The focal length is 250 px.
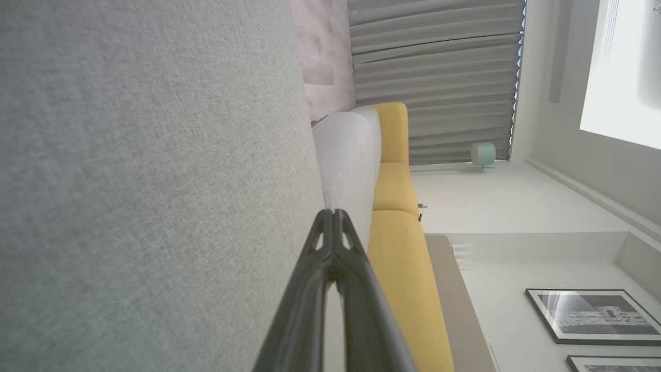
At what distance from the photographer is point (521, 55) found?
287.2 centimetres

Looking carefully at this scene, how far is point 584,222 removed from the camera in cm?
182.2

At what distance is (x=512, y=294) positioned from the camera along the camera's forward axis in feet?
5.371

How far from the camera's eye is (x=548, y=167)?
2.863 meters

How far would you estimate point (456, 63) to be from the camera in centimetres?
306.9

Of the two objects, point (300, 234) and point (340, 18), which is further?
point (340, 18)

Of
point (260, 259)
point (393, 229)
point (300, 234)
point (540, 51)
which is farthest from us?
point (540, 51)

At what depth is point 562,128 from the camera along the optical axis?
2.657 meters

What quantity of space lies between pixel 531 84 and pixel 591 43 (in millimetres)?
771

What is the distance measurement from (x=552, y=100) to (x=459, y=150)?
1.116 meters

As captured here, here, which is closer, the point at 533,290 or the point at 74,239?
the point at 74,239

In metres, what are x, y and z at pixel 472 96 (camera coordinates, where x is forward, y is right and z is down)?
(3.172, 1.811, -1.279)

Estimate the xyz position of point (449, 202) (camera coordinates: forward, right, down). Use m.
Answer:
(2.414, 1.141, 0.056)

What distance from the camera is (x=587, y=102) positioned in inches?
89.42

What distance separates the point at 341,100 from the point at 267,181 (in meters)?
2.465

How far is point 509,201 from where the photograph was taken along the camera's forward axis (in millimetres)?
2293

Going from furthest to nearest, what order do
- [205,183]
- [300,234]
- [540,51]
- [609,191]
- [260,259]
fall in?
[540,51], [609,191], [300,234], [260,259], [205,183]

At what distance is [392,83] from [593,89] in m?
2.036

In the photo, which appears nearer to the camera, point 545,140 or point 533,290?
point 533,290

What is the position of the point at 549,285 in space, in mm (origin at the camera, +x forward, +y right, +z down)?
(1665, 1499, 607)

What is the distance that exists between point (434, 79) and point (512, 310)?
2.770m

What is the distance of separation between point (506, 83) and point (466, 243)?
2382 millimetres

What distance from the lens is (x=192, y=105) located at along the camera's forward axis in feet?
0.467
